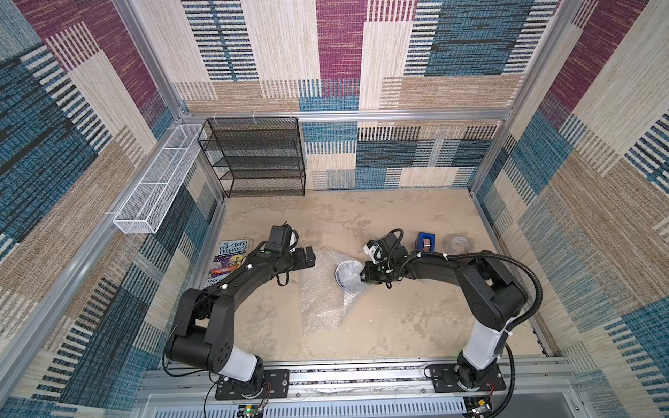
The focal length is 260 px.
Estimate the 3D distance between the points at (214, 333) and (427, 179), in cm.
108.0
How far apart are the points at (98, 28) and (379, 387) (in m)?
1.171
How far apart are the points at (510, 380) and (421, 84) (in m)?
0.937
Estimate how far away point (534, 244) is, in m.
0.899
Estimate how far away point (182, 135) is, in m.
0.934
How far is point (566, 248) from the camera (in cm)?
77.0
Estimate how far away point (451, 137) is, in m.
1.065
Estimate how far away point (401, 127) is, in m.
1.032
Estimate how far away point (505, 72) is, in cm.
86.8
